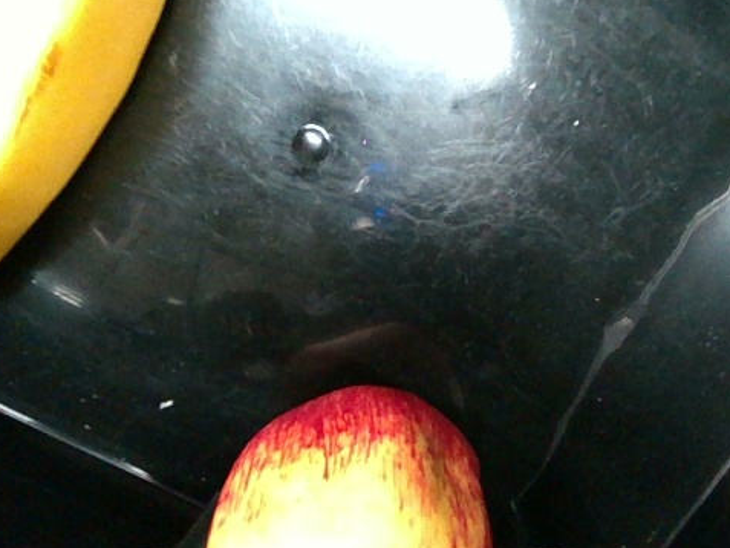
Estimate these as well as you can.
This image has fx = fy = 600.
1. Depth check: is the surface at (605, 329) in front of the red-and-yellow apple at pixel (349, 510) from the camera's point of view? Return a boolean.
False
2. Give me the range from the camera to the surface at (548, 143).
It's 150 millimetres away.
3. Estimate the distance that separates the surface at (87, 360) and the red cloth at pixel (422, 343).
No red cloth in view, so I can't say.
4. At what distance from the camera does the surface at (65, 123) appear?
That's 130 millimetres.
